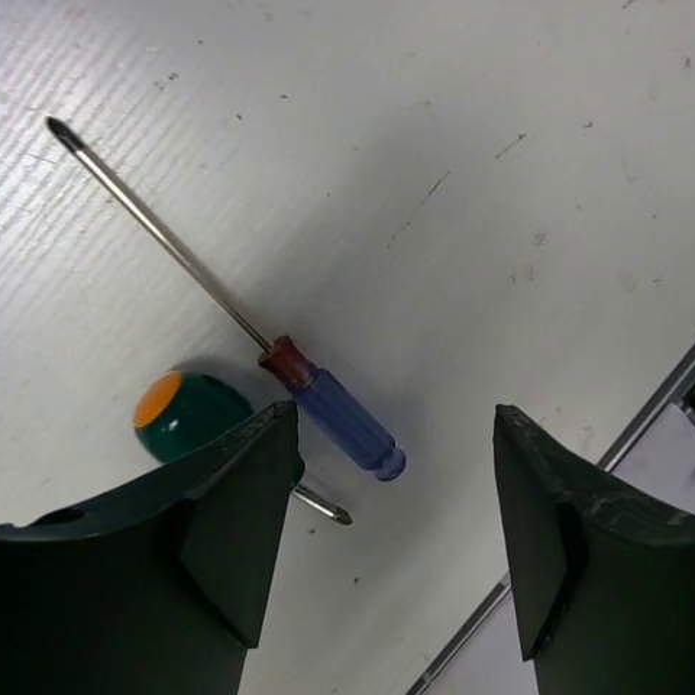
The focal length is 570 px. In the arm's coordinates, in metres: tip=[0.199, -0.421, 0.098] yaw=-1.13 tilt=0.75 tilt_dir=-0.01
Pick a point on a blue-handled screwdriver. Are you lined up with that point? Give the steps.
Blue-handled screwdriver: at (332, 416)
Where the gripper would land if lowered straight down: (324, 353)
Error right in the image: about -0.001 m
Error up in the image: about -0.023 m
Image right, in the arm's axes = (cos(yaw), sin(yaw)) = (cos(-1.13), sin(-1.13)) = (0.427, -0.904)
Image up, in the arm's axes = (-sin(yaw), cos(yaw)) = (0.904, 0.427)
Move = error right * image right + error up * image up = -0.001 * (0.427, -0.904) + (-0.023) * (0.904, 0.427) = (-0.021, -0.009) m
Goal = tip + move = (0.199, -0.421) + (-0.021, -0.009) = (0.178, -0.430) m
Length of the move = sqrt((-0.021)^2 + (-0.009)^2) = 0.023 m
Lined up (within 0.02 m)? 0.023 >= 0.02, so no
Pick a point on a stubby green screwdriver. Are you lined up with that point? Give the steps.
Stubby green screwdriver: at (181, 414)
Where the gripper would land if lowered straight down: (324, 353)
Error right in the image: about -0.053 m
Error up in the image: about -0.010 m
Image right, in the arm's axes = (cos(yaw), sin(yaw)) = (cos(-1.13), sin(-1.13)) = (0.427, -0.904)
Image up, in the arm's axes = (-sin(yaw), cos(yaw)) = (0.904, 0.427)
Move = error right * image right + error up * image up = -0.053 * (0.427, -0.904) + (-0.010) * (0.904, 0.427) = (-0.032, 0.044) m
Goal = tip + move = (0.199, -0.421) + (-0.032, 0.044) = (0.167, -0.377) m
Length of the move = sqrt((-0.032)^2 + 0.044^2) = 0.054 m
Lined up (within 0.02 m)? 0.054 >= 0.02, so no
